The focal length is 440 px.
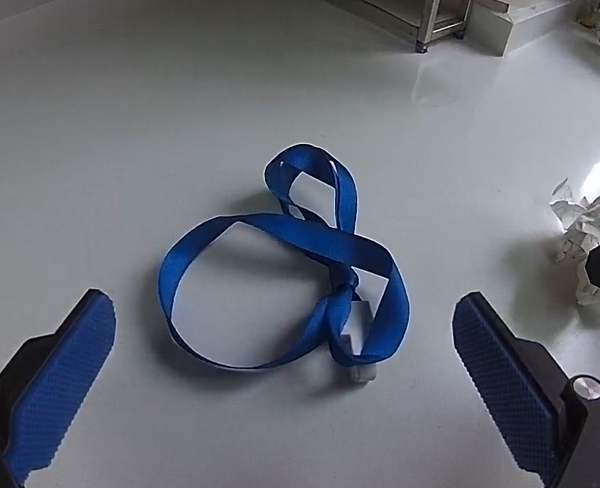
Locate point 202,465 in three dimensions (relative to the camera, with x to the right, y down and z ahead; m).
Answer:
(-0.035, 0.086, 0.148)

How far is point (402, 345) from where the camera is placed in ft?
0.614

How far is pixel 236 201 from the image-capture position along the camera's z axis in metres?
0.230

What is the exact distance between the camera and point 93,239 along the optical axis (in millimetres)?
205

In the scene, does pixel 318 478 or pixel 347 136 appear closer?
pixel 318 478

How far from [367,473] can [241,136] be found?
0.202 metres

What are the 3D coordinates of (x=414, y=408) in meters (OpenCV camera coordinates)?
(0.047, 0.070, 0.169)

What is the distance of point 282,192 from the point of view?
212mm

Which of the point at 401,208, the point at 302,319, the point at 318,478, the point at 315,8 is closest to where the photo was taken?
the point at 318,478

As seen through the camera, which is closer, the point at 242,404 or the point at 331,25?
the point at 242,404

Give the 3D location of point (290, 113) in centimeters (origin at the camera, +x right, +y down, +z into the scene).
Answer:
(-0.6, -8.7, 28.2)

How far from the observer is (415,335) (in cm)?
19.0

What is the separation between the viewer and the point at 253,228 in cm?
22.0

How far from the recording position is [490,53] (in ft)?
1.228

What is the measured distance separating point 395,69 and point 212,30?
167 mm

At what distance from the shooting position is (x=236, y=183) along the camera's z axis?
0.238 m

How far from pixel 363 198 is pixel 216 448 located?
15.2 cm

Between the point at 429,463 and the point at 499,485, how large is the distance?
0.034 m

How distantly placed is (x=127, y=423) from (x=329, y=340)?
0.287 ft

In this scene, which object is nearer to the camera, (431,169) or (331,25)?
(431,169)

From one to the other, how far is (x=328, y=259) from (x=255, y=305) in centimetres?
4.0

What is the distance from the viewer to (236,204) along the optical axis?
228mm

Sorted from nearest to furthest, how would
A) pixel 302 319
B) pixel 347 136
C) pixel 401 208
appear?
pixel 302 319 < pixel 401 208 < pixel 347 136
